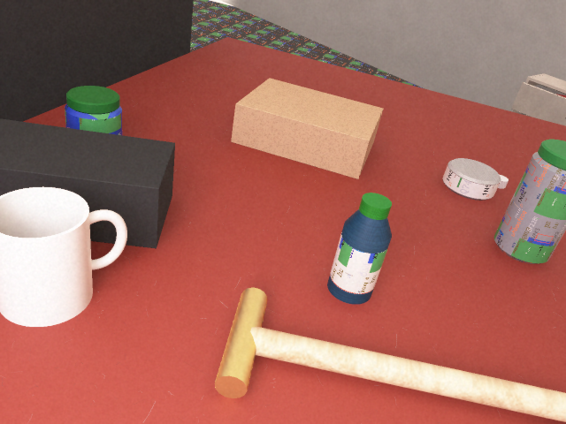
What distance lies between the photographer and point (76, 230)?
415 mm

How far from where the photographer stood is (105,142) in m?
0.58

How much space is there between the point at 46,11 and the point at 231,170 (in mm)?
478

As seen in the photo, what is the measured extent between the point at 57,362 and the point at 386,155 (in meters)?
0.64

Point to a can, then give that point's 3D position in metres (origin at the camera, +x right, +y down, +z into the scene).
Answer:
[471,178], at (0.293, -0.051, 0.779)

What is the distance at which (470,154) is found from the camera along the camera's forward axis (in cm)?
95.6

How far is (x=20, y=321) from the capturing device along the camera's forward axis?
43.8 centimetres

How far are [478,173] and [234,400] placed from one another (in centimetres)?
56.5

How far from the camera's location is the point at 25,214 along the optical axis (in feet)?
1.51

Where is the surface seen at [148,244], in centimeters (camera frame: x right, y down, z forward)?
(-14.9, 3.6, 55.6)

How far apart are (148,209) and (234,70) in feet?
2.29

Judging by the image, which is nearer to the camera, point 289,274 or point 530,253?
point 289,274

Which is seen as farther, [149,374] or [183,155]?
[183,155]

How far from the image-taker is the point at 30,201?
45.6cm

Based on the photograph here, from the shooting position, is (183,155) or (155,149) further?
(183,155)

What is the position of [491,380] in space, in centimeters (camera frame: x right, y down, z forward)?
(18.4, 14.9, 44.4)

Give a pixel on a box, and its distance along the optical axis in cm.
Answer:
(307, 126), 77.1 cm

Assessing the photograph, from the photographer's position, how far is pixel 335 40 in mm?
4372

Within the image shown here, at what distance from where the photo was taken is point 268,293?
1.734 feet
